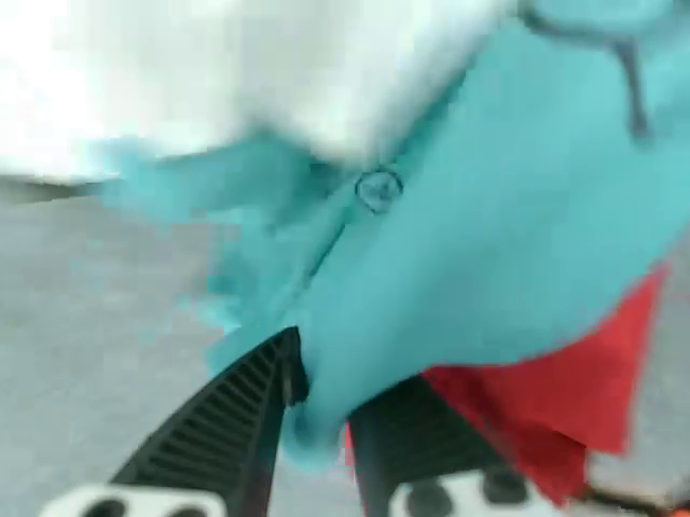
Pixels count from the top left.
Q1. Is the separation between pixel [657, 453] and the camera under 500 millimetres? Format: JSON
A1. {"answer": true}

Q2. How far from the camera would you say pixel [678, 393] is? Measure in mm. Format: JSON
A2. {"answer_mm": 225}

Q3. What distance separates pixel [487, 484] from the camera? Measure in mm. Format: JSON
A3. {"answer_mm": 77}

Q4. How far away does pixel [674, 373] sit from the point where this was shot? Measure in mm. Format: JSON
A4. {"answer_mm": 222}

